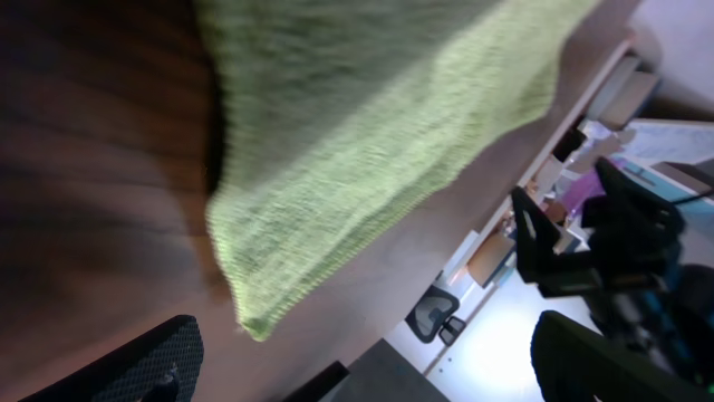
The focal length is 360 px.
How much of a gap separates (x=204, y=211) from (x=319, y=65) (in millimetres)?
49

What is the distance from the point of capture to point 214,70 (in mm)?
73

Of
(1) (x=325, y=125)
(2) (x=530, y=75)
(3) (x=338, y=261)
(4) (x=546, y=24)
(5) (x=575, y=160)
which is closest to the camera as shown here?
(1) (x=325, y=125)

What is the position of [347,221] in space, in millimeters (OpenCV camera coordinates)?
(-6, 9, 163)

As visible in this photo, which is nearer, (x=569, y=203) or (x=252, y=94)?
(x=252, y=94)

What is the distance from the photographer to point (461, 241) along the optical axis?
665mm

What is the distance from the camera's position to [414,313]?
343.0cm

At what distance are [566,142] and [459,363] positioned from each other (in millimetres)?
2872

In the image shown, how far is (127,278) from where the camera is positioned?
0.09m

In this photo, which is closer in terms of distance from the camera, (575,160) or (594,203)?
(594,203)

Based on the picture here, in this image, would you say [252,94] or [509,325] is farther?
[509,325]

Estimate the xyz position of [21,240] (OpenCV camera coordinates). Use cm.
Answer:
(-6.1, 0.7, 6.5)

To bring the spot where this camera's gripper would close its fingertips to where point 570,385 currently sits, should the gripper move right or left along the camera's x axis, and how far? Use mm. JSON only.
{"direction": "right", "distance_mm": 44}

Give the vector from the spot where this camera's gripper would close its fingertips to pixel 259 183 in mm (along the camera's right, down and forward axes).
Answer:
(-27, -39, 6)

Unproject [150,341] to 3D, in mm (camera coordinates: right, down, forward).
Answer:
(-46, 31, 79)

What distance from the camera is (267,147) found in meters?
0.10

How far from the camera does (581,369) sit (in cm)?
6.9

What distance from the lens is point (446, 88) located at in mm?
162

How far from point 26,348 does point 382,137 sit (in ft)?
0.39

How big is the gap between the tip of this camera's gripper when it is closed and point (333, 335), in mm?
244

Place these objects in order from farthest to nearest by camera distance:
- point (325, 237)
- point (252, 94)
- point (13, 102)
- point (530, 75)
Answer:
point (530, 75), point (325, 237), point (252, 94), point (13, 102)

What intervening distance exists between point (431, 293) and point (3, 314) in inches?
139.23

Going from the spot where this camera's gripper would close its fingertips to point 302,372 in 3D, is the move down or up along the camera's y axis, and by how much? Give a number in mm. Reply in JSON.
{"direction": "down", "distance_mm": 119}

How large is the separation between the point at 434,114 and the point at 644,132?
3.938 feet

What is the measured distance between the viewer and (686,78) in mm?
871

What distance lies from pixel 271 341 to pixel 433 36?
17.4 centimetres

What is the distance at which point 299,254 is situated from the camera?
0.14 metres
